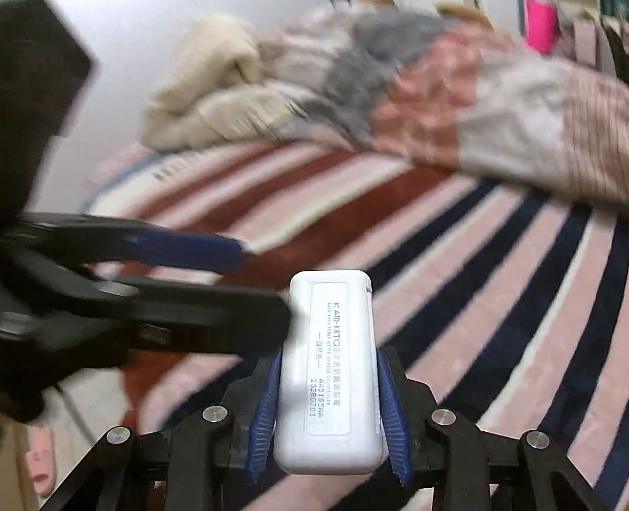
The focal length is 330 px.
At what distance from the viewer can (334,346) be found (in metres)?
0.11

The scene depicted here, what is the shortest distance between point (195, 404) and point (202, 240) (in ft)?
0.50

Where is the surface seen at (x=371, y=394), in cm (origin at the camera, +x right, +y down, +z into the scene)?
(1.8, 4.5, 9.8)

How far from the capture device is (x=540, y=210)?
1.151ft

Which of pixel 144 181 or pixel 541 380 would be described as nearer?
pixel 541 380

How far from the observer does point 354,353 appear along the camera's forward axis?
0.11 metres

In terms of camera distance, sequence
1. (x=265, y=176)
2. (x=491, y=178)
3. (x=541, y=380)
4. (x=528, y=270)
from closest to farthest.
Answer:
1. (x=541, y=380)
2. (x=528, y=270)
3. (x=491, y=178)
4. (x=265, y=176)

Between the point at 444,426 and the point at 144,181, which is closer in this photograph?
the point at 444,426

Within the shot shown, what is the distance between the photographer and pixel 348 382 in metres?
0.10

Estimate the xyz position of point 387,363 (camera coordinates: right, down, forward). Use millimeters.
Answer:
(23, 35, 99)

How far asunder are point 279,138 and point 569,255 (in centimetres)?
54.7

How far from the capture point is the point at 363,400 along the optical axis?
3.77 inches

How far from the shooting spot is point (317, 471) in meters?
0.09

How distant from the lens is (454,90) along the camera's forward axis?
16.92 inches

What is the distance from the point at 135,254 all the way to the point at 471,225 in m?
0.34

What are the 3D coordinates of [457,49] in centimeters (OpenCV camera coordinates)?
(27.2, -40.5, 49.6)

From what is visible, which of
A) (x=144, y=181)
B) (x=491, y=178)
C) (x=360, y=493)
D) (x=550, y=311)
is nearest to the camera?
(x=360, y=493)

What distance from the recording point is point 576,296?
23.9 cm

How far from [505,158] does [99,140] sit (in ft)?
7.24

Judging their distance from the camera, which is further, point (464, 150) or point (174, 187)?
point (174, 187)

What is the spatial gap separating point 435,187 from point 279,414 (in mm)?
396

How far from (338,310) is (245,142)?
2.030 feet

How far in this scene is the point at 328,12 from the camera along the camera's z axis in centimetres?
61.8
